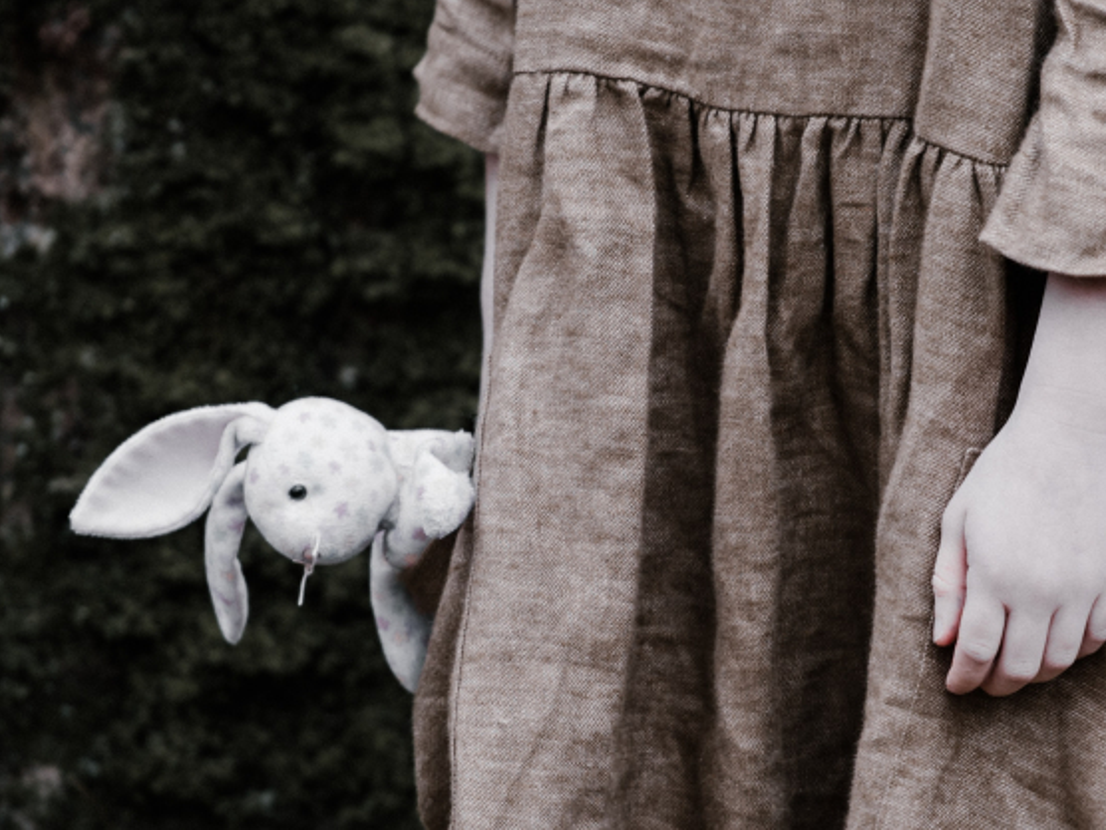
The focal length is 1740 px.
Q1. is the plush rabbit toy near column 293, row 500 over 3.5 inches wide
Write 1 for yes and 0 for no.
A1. 1

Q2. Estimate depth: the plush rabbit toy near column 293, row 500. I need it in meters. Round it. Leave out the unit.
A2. 0.83

